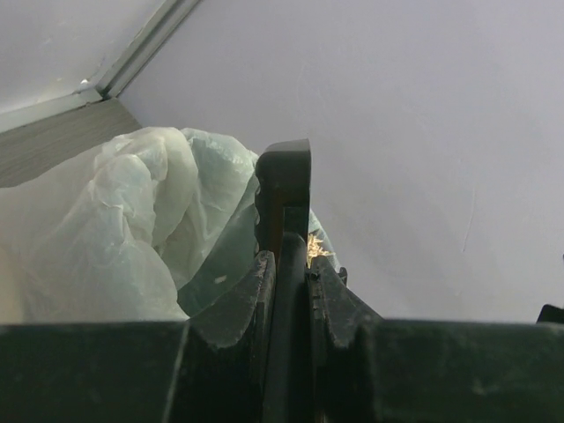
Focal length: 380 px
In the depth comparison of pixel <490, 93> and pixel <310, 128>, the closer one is pixel <490, 93>.
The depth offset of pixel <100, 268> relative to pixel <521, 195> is -39.8cm.
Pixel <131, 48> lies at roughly 60.3cm from the camera.
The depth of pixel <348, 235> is 69.9cm.
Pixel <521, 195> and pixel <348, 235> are 28.9cm apart.
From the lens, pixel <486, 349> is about 3.2cm away.
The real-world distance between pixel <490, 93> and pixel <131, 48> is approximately 54.6cm.
